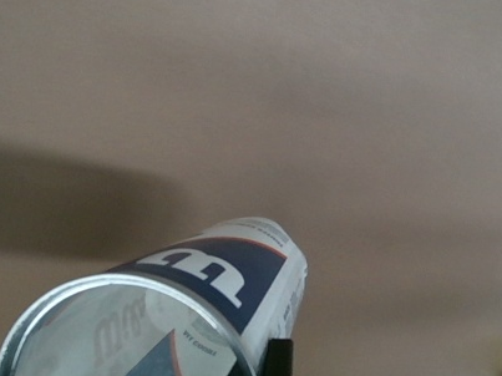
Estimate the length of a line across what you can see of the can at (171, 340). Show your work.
True size ≈ 7.1 cm
Edges: (24, 312), (261, 358)
Size in pixels = √((261 − 24)² + (358 − 312)²) = 241 px
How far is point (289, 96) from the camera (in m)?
0.406
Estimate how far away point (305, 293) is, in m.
0.505
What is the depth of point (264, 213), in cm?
44.1
